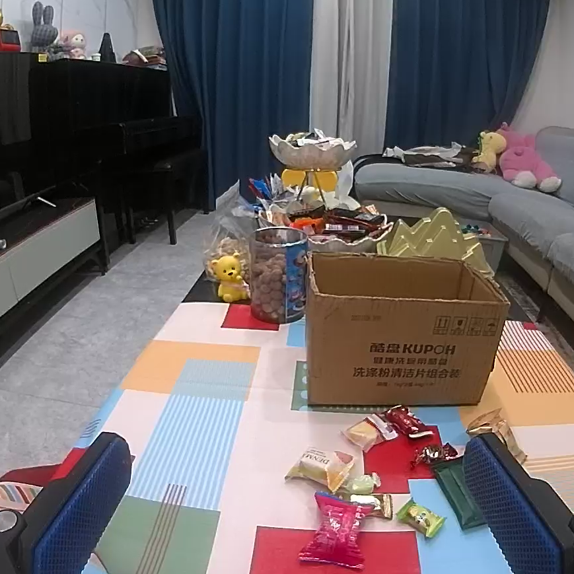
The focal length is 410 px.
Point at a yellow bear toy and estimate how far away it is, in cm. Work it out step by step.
Position in the image: (226, 269)
Edge pixels: (223, 255), (235, 301)
Size in the image = √((235 − 223)² + (301 − 255)²) = 48 px
Actual size ≈ 8.8 cm
Depth = focal length × actual size ÷ size in the image = 410 × 8.8 ÷ 48 = 75.2 cm
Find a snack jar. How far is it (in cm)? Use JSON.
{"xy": [277, 251], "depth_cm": 62.4}
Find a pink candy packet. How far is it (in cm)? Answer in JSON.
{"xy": [333, 543], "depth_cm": 31.2}
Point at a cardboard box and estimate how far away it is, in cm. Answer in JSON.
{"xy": [395, 331], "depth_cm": 43.9}
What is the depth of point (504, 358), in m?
0.60
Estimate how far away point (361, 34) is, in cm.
232.3
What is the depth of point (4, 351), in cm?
122.6
